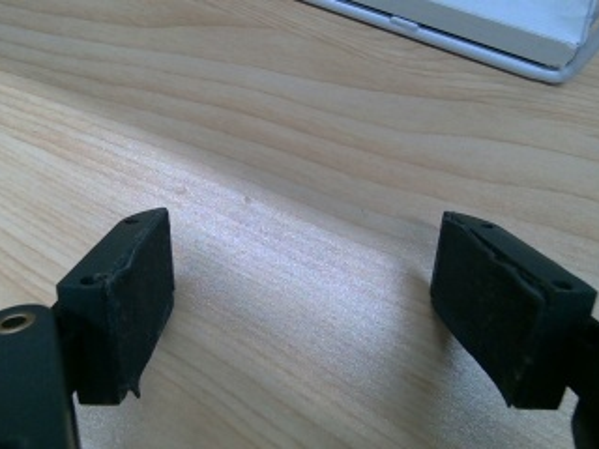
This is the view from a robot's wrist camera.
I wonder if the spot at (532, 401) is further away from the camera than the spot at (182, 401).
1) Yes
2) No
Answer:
2)
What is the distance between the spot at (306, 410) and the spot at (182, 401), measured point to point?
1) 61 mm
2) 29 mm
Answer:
2)
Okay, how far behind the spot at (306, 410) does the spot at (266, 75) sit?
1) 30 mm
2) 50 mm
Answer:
2)
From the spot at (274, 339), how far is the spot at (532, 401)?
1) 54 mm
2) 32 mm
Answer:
1)
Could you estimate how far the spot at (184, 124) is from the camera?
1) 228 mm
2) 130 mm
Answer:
2)
